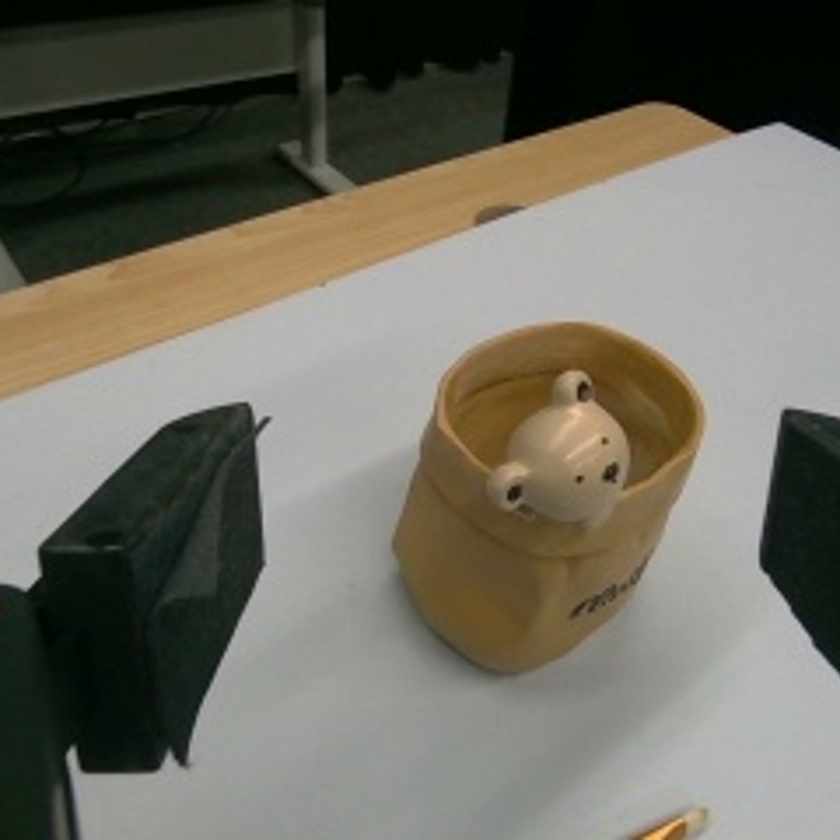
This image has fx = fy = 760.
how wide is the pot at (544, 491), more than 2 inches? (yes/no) Yes
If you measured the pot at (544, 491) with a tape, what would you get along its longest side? 4.3 inches
